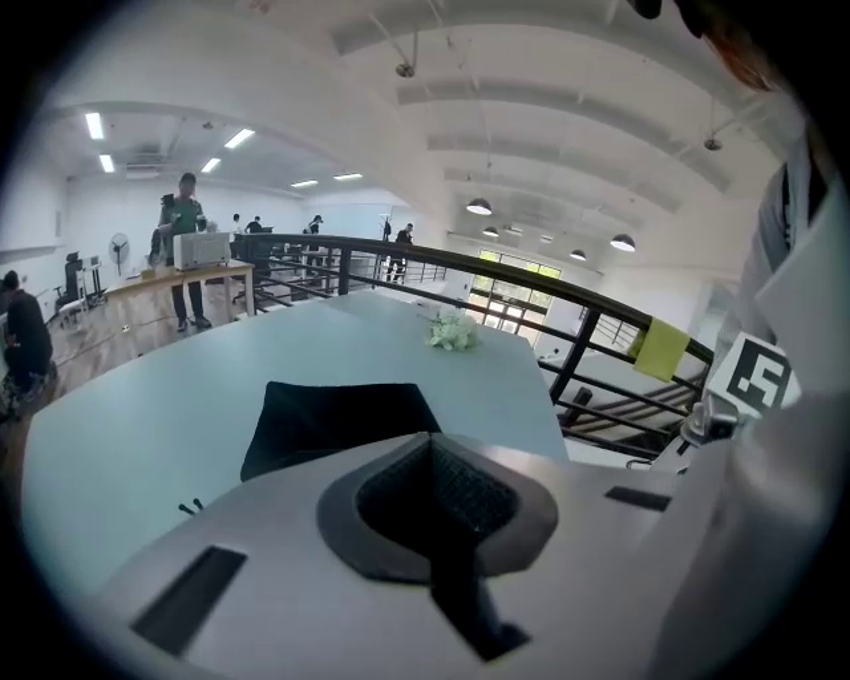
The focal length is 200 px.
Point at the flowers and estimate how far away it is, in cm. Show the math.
Position in the image: (452, 334)
Edges: (430, 330), (476, 330)
Size in the image = 476 - 430 = 46 px
Real size ≈ 12.9 cm
Distance = focal length · real size / size in the image = 200 · 12.9 / 46 = 56.1 cm
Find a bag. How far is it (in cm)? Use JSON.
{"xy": [334, 419], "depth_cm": 24.3}
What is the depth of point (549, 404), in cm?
37.8
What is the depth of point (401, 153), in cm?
295.1
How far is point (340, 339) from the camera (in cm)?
46.4
